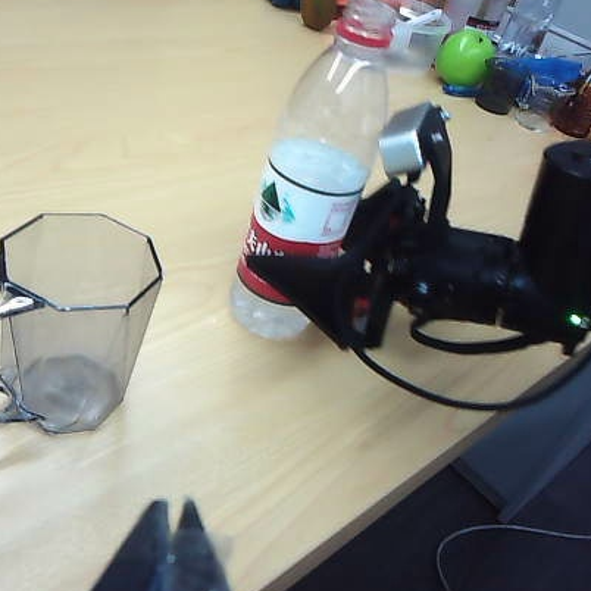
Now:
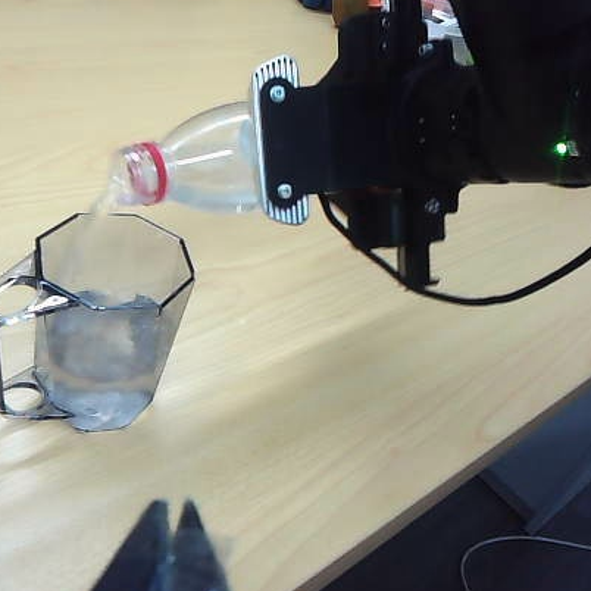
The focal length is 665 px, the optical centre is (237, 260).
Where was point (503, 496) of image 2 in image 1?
[477, 486]
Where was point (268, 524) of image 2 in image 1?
[240, 520]
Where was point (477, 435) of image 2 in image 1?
[445, 427]
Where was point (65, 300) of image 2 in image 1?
[30, 301]
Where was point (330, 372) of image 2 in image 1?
[300, 368]
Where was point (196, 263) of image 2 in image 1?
[163, 262]
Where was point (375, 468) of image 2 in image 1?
[346, 461]
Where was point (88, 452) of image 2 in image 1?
[58, 453]
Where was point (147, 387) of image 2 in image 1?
[117, 387]
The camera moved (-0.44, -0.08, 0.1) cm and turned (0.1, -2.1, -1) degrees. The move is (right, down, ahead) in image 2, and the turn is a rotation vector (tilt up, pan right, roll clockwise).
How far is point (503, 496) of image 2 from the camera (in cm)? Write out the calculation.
In image 1: (477, 486)
Lens distortion: small
Without the rotation = (477, 486) rotated by (-0.1, 2.1, 1) degrees = (501, 495)
Disparity in x = 501 - 503 = -2 px, too small to triangulate
Depth by eye: about 130.1 cm
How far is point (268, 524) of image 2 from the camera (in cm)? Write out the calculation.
In image 1: (240, 520)
Lens distortion: small
Without the rotation = (240, 520) rotated by (-0.1, 2.1, 1) degrees = (260, 522)
Disparity in x = 260 - 268 = -8 px, too small to triangulate
Depth by eye: about 35.6 cm
